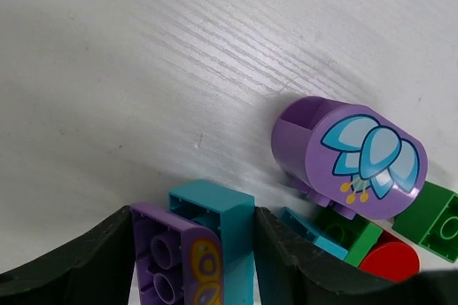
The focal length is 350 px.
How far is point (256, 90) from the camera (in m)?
0.151
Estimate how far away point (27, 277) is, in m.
0.075
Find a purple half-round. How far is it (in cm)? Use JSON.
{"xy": [355, 162], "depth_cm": 13.8}
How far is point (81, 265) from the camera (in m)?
0.085
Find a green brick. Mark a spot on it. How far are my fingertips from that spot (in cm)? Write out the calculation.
Where the fingertips would meet: pixel (193, 214), depth ≈ 14.9 cm
Green brick: pixel (441, 222), depth ≈ 17.5 cm
Forward = object depth − fingertip depth = 17.5 − 14.9 = 2.6 cm
Right of the fingertips ≈ 12.5 cm
Down from the fingertips ≈ 0.7 cm
Straight-line distance = √(forward² + right² + down²) = √(2.6² + 12.5² + 0.7²) = 12.8 cm
